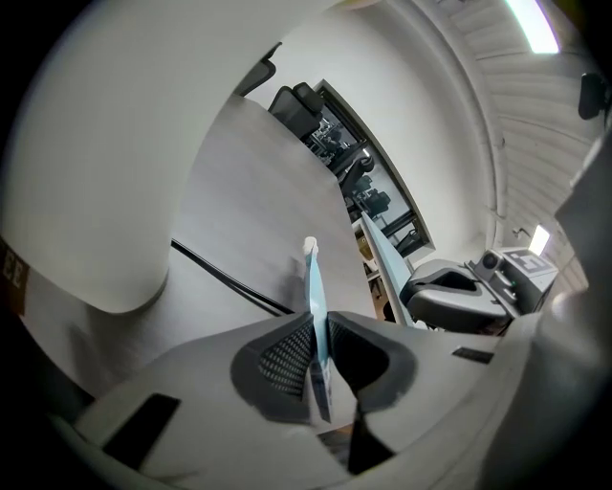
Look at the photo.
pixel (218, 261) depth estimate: 11 cm
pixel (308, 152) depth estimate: 78 cm
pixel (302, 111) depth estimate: 113 cm
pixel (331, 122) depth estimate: 160 cm
